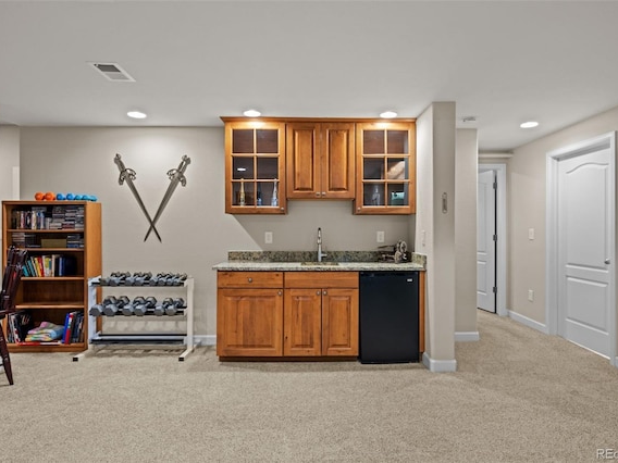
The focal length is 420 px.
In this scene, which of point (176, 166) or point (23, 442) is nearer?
point (23, 442)

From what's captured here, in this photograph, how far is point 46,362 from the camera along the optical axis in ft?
13.0

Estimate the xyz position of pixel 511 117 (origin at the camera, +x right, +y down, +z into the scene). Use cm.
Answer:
(204, -114, 414)

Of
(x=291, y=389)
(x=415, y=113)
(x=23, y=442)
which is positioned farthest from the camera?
(x=415, y=113)

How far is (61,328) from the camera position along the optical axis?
4371 mm

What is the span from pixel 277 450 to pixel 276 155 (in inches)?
107

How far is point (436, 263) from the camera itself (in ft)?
12.1

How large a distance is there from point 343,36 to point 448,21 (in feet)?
1.94

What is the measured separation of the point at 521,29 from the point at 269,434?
2.81 m

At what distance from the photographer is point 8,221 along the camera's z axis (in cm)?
427

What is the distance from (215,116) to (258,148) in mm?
515

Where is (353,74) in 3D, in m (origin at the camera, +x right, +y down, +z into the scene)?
(0.32, -1.14, 3.03)

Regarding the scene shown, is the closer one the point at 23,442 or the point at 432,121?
the point at 23,442

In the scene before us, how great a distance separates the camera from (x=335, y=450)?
7.70ft

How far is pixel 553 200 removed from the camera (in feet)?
15.7

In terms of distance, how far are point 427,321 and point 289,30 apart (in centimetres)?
274

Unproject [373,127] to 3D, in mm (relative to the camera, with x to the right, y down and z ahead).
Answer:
(659, -1054, 4224)

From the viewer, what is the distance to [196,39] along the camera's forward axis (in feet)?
8.23

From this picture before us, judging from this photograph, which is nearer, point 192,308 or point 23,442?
point 23,442

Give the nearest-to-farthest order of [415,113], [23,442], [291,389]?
[23,442], [291,389], [415,113]

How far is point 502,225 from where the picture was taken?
573cm

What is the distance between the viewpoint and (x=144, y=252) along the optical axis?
4.60 meters

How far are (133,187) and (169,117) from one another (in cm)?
90
